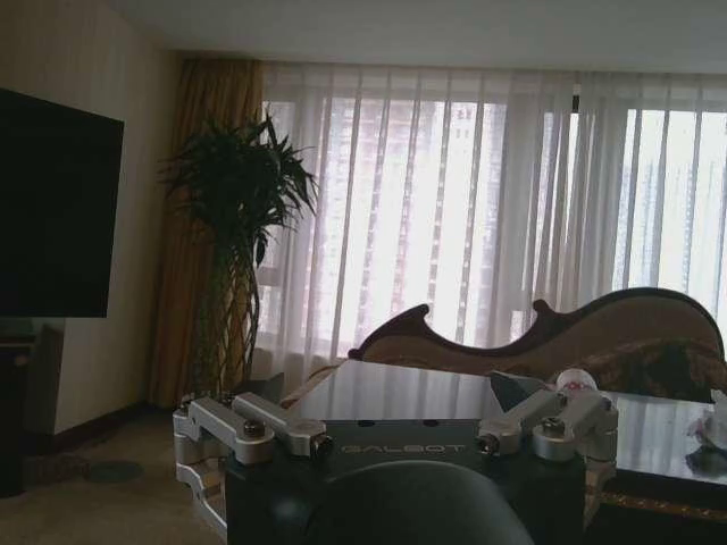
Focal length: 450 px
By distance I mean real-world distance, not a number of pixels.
Question: Distance, pixel 300,325 to pixel 610,118?
Answer: Around 2.23 meters, point to point.

Question: Quick check: how far is pixel 415,261 from pixel 231,243?
Answer: approx 1.10 meters

Question: Depth of pixel 415,261 from the viewer?
Answer: Pixel 415,261 sits about 2.71 meters away.

Question: What's the depth to pixel 445,135?
Answer: About 2.69 meters from the camera.

Question: Ranking pixel 231,243 and pixel 610,118 by distance from the camera, which comes out farther?
Answer: I think pixel 610,118.

